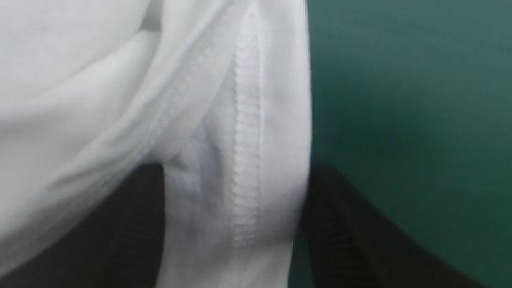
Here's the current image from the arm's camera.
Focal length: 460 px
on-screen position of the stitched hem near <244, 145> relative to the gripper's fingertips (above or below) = above
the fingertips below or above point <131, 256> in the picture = above
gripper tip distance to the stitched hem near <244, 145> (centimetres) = 2
